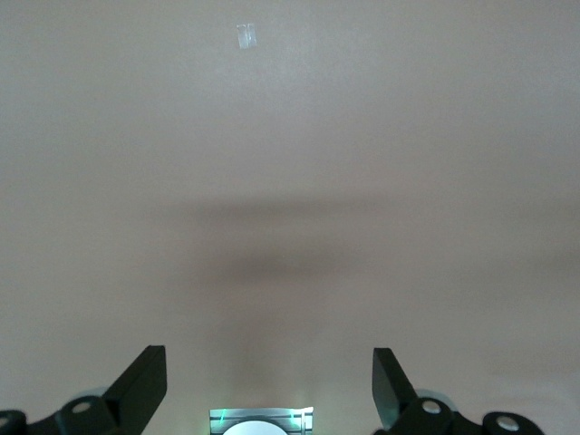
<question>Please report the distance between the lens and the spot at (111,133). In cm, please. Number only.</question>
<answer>51.3</answer>
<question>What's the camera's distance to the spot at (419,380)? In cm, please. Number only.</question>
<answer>64.7</answer>
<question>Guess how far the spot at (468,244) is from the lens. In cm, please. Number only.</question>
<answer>57.6</answer>
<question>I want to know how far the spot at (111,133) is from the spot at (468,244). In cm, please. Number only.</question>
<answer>58.4</answer>
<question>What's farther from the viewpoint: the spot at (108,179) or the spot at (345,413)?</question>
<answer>spot at (345,413)</answer>
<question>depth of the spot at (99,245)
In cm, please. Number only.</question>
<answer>56.0</answer>
